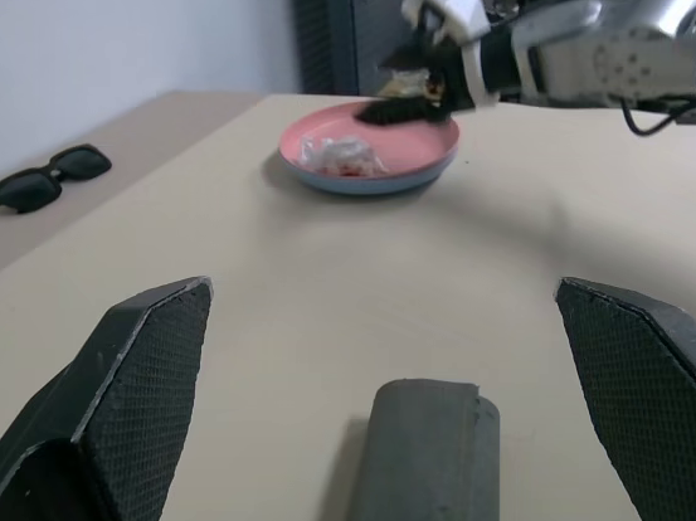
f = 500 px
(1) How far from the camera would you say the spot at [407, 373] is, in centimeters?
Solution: 29.1
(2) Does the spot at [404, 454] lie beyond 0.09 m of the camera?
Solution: yep
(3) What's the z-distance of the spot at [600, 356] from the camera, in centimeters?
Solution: 8.8
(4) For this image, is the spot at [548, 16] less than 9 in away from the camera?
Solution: nope
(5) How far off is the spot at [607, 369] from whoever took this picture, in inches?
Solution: 3.4
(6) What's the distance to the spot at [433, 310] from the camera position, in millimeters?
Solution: 336
